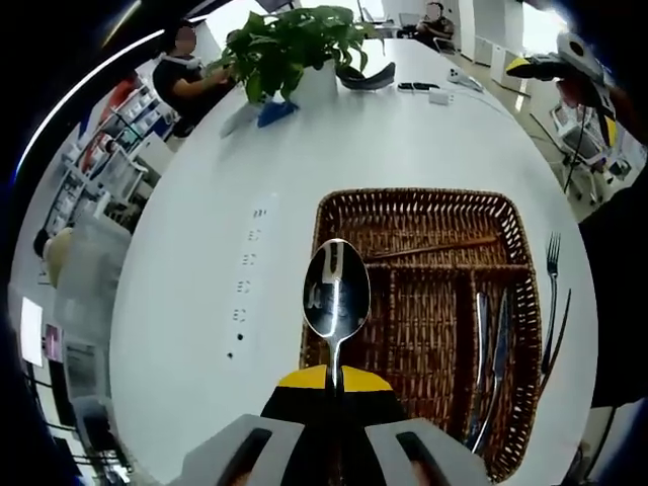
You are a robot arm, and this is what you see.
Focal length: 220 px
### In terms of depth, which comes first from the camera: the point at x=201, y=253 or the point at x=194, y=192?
point at x=201, y=253

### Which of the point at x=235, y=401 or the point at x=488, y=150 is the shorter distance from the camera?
point at x=235, y=401

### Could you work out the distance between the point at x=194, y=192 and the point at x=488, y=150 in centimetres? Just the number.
66.3

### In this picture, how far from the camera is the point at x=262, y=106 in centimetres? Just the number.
46.3

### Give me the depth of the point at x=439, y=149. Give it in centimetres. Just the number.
31.2

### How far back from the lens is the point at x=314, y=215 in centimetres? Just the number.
31.0

